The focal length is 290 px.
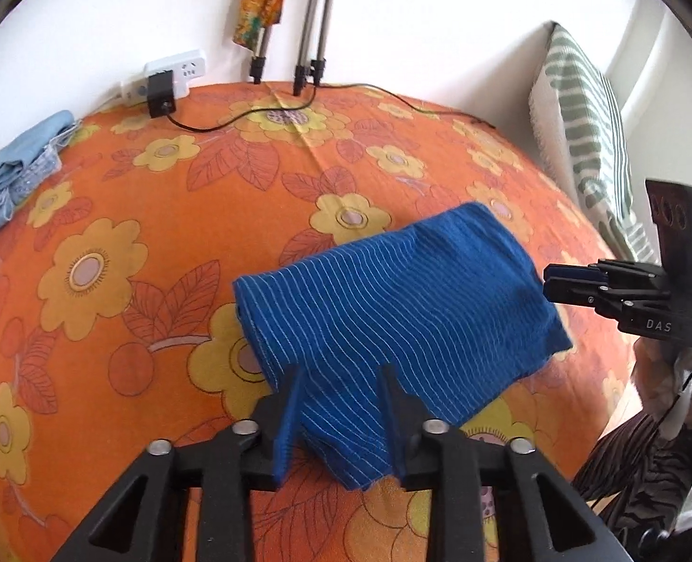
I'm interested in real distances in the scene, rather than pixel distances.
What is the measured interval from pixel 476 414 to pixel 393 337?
0.258ft

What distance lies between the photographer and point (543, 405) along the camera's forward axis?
168 mm

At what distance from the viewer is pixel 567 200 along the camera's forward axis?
47.9cm

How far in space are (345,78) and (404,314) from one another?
52.1 cm

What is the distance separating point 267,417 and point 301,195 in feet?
0.626

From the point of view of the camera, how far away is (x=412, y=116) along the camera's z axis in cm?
44.4

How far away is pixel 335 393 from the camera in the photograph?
12.4 centimetres

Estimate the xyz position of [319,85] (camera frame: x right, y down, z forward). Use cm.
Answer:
(-4.6, -35.5, 43.8)

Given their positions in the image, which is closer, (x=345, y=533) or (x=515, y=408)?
(x=345, y=533)

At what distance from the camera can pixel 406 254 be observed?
0.596 ft

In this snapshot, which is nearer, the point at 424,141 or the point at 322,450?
the point at 322,450

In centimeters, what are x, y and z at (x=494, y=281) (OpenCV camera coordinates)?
(10.4, -0.1, 18.4)

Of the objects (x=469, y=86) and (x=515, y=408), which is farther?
(x=469, y=86)

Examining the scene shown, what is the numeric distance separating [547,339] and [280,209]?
0.228m

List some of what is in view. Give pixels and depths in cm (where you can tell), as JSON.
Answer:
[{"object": "folded light-blue garment", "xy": [19, 172]}, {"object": "orange flowered bedspread", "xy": [156, 210], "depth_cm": 19.1}, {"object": "striped pillow", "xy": [582, 134]}]

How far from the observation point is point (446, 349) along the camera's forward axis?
5.88 inches

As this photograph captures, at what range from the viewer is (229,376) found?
137 mm

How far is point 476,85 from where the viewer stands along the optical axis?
1.814ft
